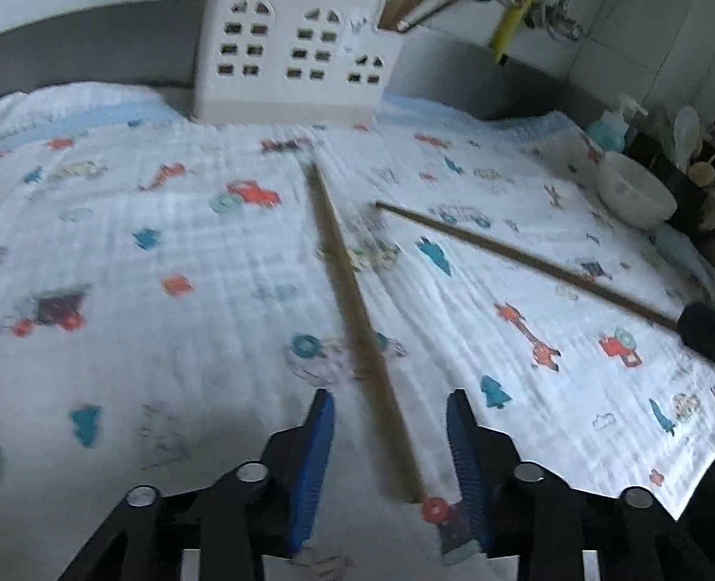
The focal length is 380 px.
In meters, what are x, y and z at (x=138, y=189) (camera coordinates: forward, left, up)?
(0.217, 0.148, 0.068)

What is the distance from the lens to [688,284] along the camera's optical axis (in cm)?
34.6

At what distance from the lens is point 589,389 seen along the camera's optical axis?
18.8 centimetres

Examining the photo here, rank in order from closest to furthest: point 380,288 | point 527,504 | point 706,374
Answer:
point 527,504, point 380,288, point 706,374

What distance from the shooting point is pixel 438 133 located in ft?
1.36

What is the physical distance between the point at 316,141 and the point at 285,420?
247 mm

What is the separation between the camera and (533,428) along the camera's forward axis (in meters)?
0.16

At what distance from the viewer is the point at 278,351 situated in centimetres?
16.3

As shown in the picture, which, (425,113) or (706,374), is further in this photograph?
(425,113)

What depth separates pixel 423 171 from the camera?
1.058ft

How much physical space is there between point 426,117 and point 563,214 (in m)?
0.22

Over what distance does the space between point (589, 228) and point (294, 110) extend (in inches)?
12.74

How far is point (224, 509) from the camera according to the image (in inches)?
2.53

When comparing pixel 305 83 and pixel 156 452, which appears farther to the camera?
pixel 305 83

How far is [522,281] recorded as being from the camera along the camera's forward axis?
24.4 cm

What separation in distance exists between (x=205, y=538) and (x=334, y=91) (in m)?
0.36

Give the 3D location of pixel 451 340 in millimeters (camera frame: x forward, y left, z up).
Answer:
(190, -48, -26)

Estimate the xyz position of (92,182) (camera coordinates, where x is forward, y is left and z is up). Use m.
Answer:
(0.212, 0.188, 0.076)

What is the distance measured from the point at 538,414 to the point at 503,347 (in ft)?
0.14

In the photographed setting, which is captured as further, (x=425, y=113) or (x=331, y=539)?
(x=425, y=113)

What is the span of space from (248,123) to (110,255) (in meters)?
0.20

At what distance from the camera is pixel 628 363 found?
212mm

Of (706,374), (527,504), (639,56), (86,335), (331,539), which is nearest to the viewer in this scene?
(527,504)
